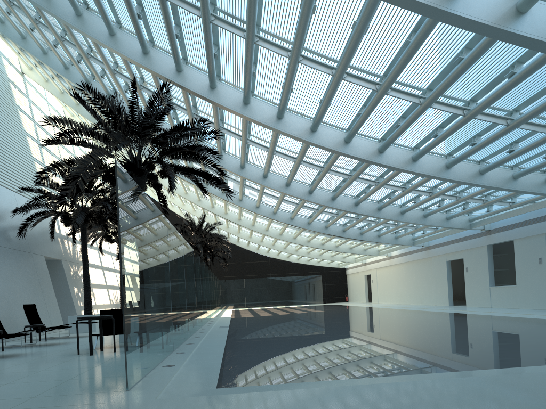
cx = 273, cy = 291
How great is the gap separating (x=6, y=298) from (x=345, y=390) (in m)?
14.3

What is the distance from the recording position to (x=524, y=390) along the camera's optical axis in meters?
4.26

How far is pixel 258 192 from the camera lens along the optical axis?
70.5 feet

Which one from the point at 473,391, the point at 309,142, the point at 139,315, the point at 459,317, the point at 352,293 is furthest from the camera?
the point at 352,293

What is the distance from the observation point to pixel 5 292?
50.5 ft

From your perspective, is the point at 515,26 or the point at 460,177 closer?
the point at 515,26

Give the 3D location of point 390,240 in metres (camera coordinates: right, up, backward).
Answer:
(6.29, 2.71, -24.97)

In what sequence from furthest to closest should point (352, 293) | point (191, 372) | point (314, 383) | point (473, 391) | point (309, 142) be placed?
1. point (352, 293)
2. point (309, 142)
3. point (191, 372)
4. point (314, 383)
5. point (473, 391)

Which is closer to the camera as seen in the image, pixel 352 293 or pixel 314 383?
pixel 314 383

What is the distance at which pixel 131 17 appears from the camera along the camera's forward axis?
10471mm

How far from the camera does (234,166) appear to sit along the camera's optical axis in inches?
719

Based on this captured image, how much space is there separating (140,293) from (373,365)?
3.33 metres

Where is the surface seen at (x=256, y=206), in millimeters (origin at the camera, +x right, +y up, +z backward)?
(-848, 4414, -24243)

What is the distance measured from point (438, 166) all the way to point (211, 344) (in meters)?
7.75

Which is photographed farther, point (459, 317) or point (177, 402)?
point (459, 317)

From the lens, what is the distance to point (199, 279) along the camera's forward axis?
55.5 ft

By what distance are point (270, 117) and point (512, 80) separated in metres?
6.05

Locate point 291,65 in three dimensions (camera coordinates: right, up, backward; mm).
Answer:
(387, 4612, -9512)

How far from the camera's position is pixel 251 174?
18.3 m

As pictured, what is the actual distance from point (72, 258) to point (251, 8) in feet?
59.8

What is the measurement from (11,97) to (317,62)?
17802 millimetres

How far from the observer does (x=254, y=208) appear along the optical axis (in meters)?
24.4

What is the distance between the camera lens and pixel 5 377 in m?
6.92
